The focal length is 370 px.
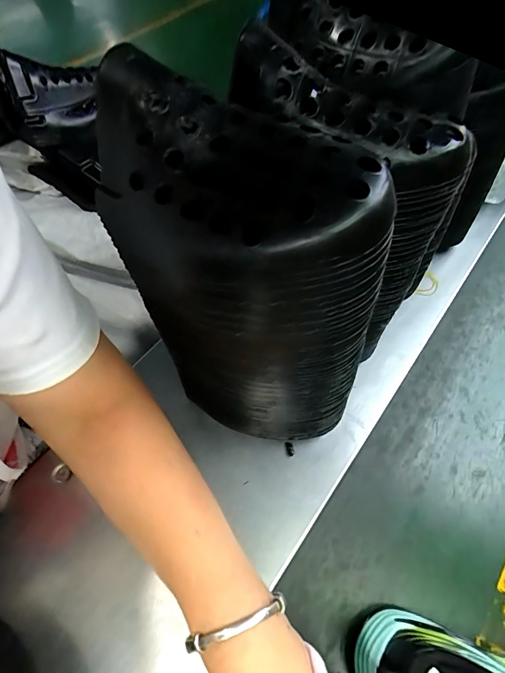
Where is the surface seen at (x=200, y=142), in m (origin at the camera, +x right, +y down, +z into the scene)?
(-0.024, -0.088, 0.170)

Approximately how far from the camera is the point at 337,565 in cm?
33.6

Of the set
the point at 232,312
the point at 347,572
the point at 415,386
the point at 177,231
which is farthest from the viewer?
the point at 415,386

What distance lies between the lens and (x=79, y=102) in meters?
0.47

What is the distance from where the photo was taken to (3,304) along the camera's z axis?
0.617ft

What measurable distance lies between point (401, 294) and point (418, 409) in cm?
16.2

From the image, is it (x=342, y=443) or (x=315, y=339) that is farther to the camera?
(x=342, y=443)

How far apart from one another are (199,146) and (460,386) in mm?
385

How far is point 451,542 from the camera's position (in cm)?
34.8

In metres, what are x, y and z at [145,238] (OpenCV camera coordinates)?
(-0.056, -0.052, 0.197)

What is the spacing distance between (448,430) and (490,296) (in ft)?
0.67

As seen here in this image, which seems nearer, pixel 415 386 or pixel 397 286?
pixel 397 286

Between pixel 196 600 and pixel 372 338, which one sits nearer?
pixel 196 600

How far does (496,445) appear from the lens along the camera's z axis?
386mm

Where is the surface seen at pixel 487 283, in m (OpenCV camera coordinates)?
(0.314, -0.071, 0.500)

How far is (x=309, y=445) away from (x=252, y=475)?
0.06 meters

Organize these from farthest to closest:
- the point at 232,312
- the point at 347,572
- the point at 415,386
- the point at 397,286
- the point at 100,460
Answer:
the point at 415,386
the point at 347,572
the point at 397,286
the point at 100,460
the point at 232,312

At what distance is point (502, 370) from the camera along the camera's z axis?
43.2 centimetres

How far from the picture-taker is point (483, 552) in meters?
0.34

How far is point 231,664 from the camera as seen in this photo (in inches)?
7.62

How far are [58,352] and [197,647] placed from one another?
0.587ft

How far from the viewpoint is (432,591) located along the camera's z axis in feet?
1.09

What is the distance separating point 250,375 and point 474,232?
0.51 m
